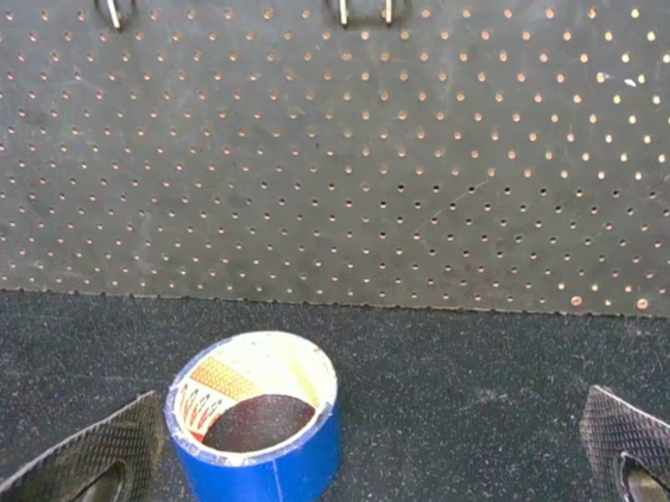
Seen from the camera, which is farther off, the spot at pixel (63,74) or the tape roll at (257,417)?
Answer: spot at pixel (63,74)
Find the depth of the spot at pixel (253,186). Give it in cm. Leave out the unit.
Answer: 35.1
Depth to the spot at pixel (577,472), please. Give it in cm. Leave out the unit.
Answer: 23.8
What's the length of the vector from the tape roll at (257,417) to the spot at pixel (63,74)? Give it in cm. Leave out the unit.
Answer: 27.4
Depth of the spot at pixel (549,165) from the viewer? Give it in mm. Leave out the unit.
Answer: 304
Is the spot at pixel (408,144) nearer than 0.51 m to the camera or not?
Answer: yes
